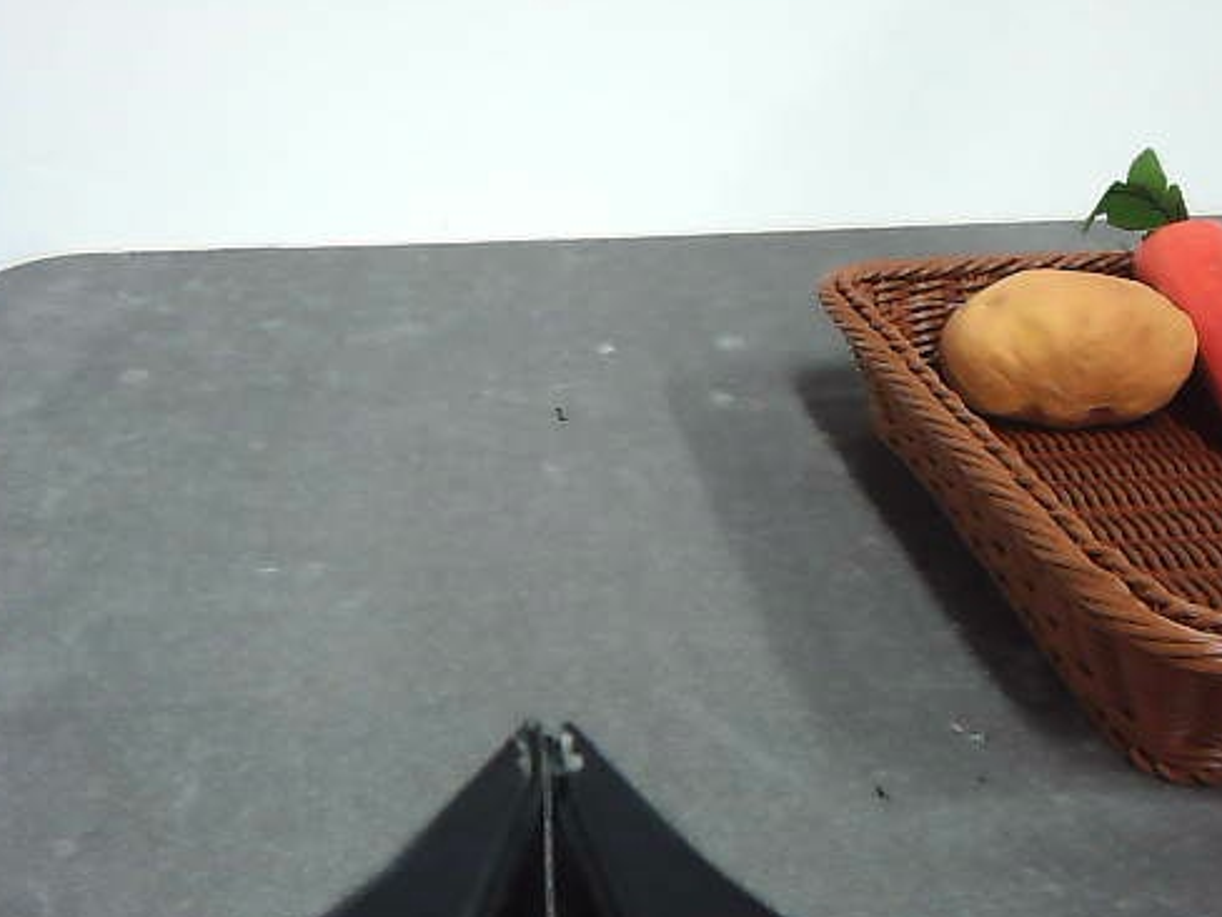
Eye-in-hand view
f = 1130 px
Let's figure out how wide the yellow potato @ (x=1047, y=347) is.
0.062 metres
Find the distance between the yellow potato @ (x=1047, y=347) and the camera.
0.449 metres
